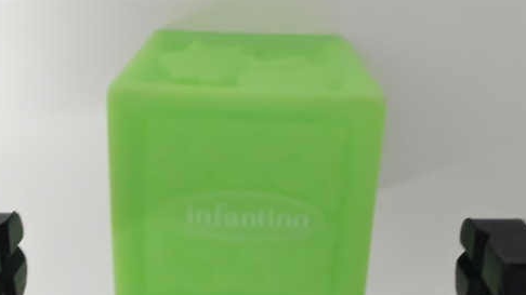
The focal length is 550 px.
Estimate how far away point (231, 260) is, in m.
0.112
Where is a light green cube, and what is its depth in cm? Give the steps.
Pixel: (246, 135)
Opposite edges: (111, 176), (377, 182)
Span in the image = √((377 − 111)² + (182 − 176)²) = 266 px
Actual span ≈ 5.2 cm
Depth = focal length × actual span / span in the image = 550 × 5.2 / 266 = 10.8 cm
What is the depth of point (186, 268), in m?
0.112
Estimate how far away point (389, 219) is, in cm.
16.9
